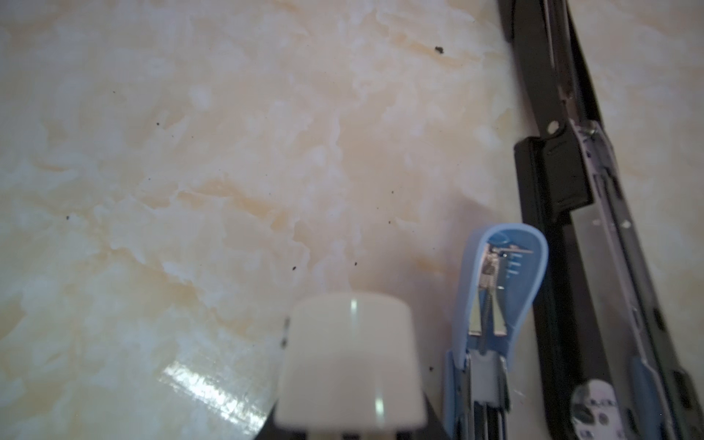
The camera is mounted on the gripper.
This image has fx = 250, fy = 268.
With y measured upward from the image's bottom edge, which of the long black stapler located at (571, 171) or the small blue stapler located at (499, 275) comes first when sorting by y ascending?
the small blue stapler
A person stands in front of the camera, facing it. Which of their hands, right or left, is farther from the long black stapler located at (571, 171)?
right
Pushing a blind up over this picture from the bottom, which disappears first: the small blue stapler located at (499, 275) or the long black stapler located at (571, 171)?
the small blue stapler
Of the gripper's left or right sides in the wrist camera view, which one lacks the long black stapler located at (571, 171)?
left
